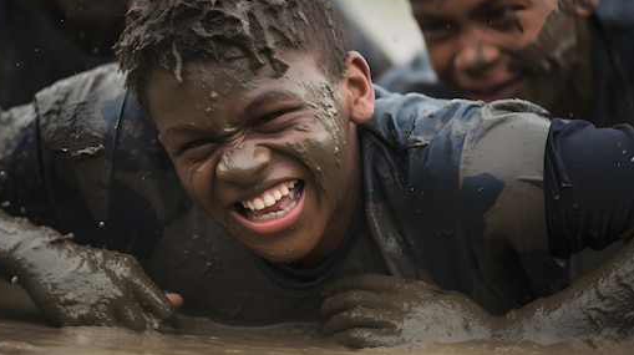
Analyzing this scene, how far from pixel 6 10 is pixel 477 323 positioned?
3914 millimetres

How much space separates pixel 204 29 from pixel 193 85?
0.14m

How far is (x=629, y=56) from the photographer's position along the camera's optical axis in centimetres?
858

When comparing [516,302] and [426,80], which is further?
[426,80]

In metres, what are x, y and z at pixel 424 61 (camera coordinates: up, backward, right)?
(0.53, -10.57, 0.49)

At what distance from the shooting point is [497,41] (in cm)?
804

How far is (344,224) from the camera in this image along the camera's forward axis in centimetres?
631

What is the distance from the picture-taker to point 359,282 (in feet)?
19.8

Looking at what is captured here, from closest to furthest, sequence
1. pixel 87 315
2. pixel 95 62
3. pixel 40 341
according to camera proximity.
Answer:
1. pixel 40 341
2. pixel 87 315
3. pixel 95 62

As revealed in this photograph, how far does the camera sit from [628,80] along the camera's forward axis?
851cm

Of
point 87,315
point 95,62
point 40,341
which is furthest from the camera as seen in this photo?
point 95,62

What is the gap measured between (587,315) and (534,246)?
1.11ft

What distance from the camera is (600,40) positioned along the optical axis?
865cm

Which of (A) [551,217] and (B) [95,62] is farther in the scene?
(B) [95,62]

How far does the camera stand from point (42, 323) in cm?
584

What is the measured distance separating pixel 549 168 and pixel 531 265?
34cm

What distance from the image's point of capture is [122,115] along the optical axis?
6674 millimetres

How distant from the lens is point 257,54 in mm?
5627

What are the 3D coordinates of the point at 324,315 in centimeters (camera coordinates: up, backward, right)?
(-36, -600, 2)

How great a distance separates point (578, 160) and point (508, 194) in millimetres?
199

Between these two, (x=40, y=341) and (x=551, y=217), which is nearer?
(x=40, y=341)

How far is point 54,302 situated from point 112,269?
27 cm

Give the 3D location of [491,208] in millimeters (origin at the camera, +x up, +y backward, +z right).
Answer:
(-79, -5864, 445)
